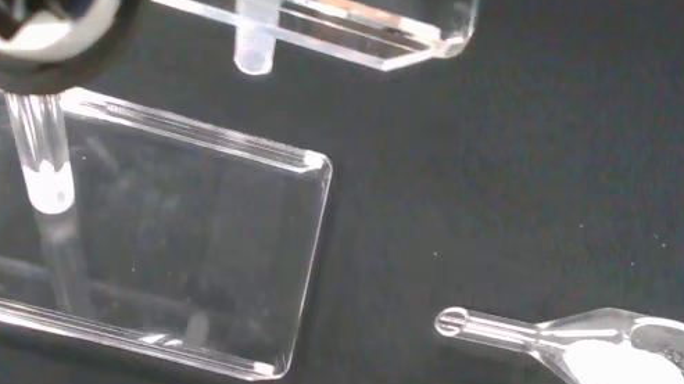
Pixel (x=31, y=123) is 6.0 cm above the work surface.
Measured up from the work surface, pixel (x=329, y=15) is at 17.4 cm.
